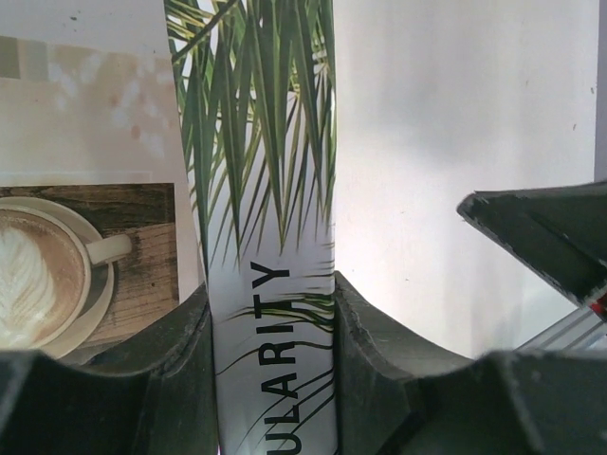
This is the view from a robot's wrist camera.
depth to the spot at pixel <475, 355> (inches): 17.5
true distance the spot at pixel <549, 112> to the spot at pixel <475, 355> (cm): 29.1
